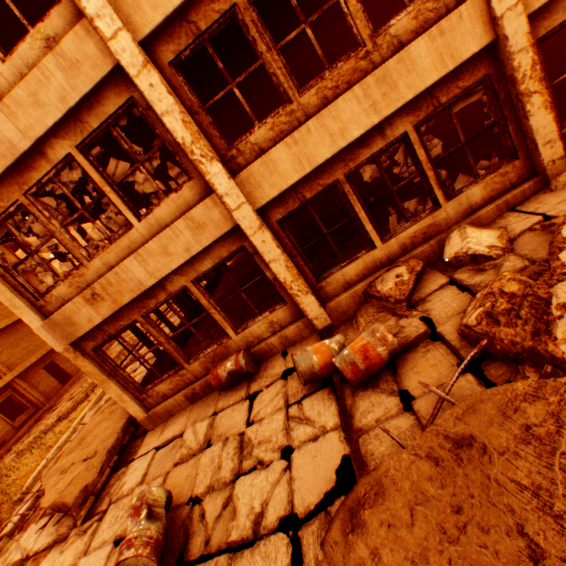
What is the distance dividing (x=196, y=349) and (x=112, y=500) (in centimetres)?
382

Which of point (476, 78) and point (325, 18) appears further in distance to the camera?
point (325, 18)

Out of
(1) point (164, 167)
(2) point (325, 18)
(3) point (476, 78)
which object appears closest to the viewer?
(3) point (476, 78)

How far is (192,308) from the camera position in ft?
37.1

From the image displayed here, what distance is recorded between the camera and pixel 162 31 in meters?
4.36

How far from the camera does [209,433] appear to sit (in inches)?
210

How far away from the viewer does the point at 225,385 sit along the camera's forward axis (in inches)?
235

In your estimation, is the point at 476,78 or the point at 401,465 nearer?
the point at 401,465

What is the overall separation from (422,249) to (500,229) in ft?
4.08

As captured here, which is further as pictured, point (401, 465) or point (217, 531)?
point (217, 531)

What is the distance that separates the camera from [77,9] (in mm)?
4242

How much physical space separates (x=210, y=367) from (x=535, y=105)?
7.82m

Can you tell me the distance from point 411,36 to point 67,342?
860 cm

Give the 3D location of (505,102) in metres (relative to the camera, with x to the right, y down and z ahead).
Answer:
(3.75, -3.05, 4.77)

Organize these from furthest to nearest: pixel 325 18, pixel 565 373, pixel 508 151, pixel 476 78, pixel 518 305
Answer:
1. pixel 325 18
2. pixel 508 151
3. pixel 476 78
4. pixel 518 305
5. pixel 565 373

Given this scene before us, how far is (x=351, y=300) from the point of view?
5.89 meters

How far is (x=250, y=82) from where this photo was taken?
977 centimetres

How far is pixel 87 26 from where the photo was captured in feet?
13.9

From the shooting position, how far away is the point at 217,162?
4.84 m

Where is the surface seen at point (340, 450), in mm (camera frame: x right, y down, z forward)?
(722, 2089, 3527)

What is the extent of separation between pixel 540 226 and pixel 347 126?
341cm

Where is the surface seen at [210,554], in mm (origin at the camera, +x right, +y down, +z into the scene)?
(-862, 3240, 3383)

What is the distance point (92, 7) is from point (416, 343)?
6.84 metres
